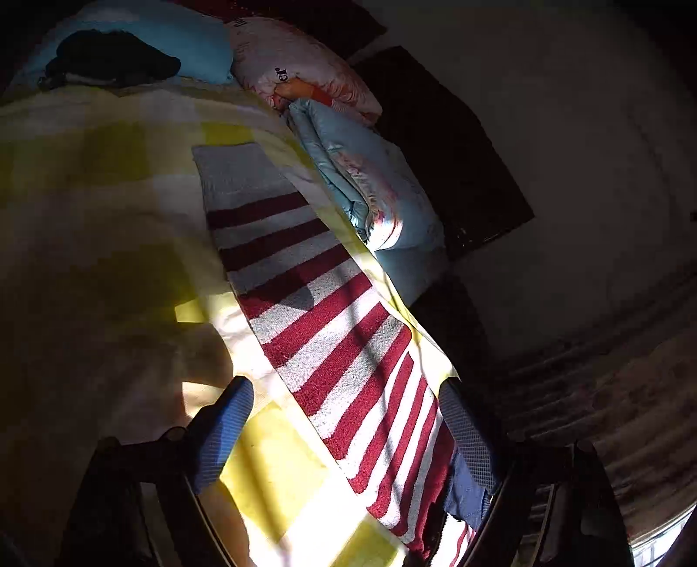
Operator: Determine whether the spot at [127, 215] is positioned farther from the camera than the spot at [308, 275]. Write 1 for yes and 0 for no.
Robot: 0
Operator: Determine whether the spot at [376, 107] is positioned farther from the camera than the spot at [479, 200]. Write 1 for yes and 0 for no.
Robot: 0
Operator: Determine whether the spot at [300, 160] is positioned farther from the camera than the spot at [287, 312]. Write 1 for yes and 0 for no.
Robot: 1
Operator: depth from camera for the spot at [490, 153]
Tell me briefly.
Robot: About 115.3 cm.
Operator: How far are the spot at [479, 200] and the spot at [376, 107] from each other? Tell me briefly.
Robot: Around 74.0 cm.
